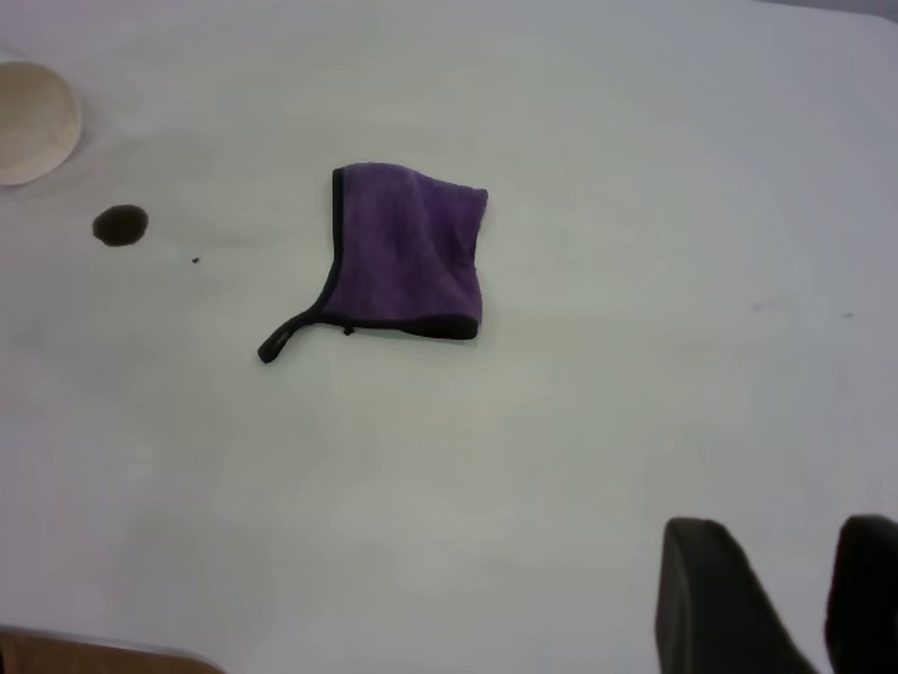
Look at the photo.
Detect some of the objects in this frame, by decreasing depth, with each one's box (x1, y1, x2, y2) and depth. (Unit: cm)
white cup: [0, 53, 81, 185]; 62.9 cm
purple cloth: [258, 163, 488, 362]; 57.4 cm

